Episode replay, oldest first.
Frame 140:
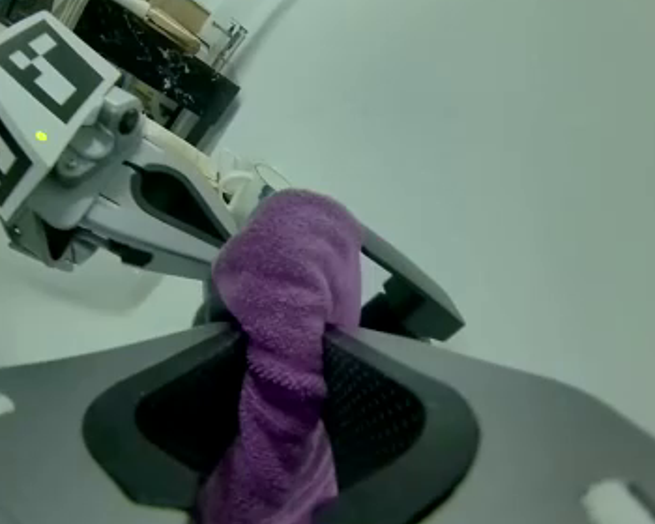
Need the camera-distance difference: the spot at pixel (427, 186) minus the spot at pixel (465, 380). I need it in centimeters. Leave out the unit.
20.0
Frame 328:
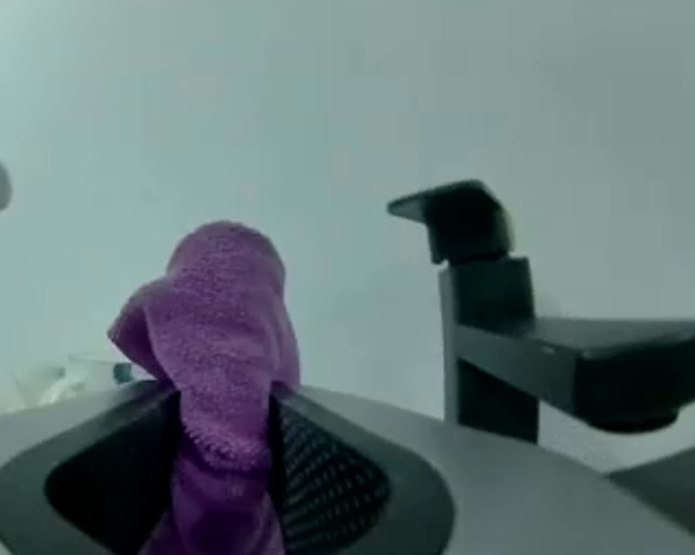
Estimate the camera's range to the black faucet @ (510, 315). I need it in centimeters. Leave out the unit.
16.2
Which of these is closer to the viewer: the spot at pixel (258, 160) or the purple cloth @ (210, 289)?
purple cloth @ (210, 289)
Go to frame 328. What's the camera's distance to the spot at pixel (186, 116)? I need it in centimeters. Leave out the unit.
28.0
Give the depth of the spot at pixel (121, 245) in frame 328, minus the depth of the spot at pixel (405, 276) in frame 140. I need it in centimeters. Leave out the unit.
11.2
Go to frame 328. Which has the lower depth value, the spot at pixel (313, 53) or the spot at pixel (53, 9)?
spot at pixel (313, 53)
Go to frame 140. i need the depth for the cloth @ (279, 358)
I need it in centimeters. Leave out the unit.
10.0
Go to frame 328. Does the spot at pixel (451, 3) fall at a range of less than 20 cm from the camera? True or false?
False
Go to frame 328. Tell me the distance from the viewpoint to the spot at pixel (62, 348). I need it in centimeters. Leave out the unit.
26.9
